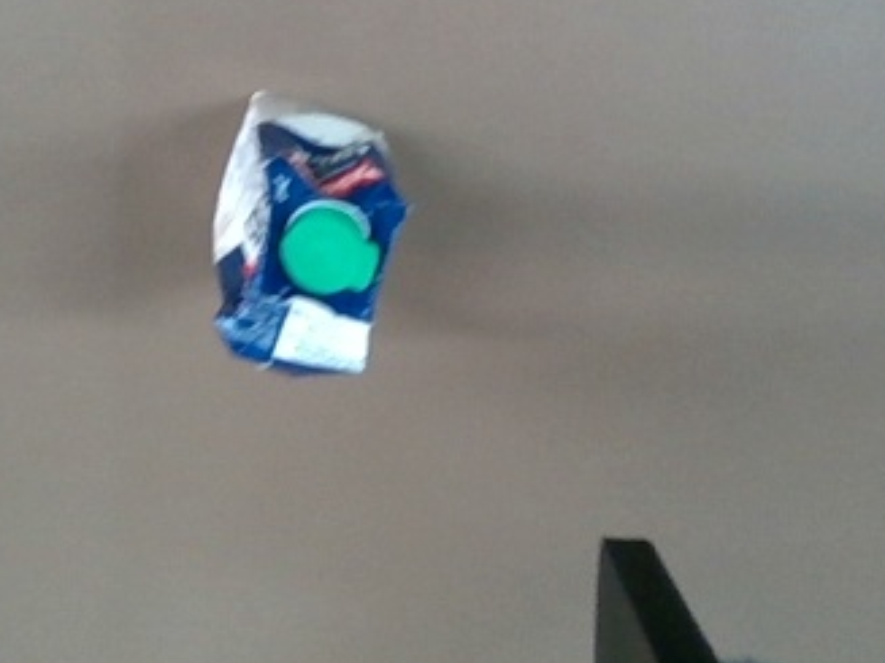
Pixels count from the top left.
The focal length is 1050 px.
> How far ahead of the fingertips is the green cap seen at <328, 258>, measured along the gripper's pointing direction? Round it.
Roughly 0.23 metres ahead of the tips.
